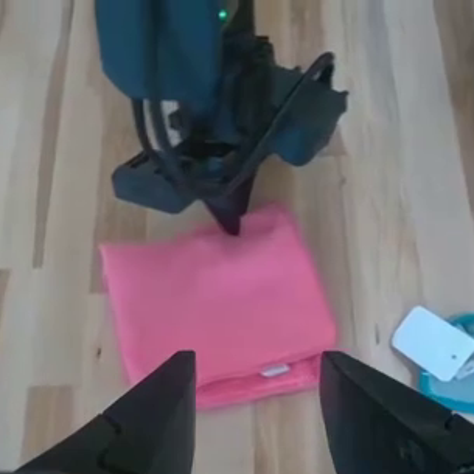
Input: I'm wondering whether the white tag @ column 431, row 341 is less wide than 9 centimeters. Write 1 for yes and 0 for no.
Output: 1
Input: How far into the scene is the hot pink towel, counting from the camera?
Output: about 39.8 centimeters
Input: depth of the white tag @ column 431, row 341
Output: about 35.4 centimeters
